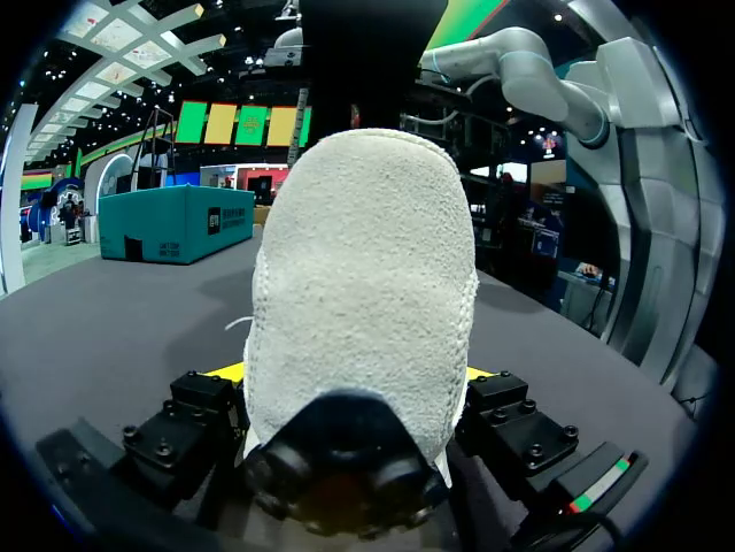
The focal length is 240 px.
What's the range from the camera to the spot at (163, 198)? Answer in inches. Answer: 12.2in
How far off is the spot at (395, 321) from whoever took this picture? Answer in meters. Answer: 0.057m
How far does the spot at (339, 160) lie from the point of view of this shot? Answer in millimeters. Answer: 61mm
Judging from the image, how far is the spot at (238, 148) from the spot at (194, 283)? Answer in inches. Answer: 210.1in
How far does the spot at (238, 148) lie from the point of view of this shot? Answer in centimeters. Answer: 423.2cm
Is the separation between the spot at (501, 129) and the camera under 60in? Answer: No
